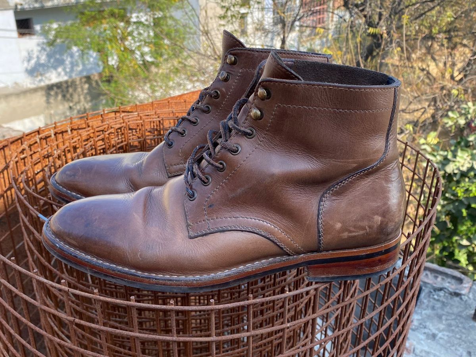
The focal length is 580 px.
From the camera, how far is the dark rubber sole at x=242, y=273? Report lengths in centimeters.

Approximately 48 cm.

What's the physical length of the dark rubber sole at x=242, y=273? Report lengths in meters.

Maybe 0.28 m.

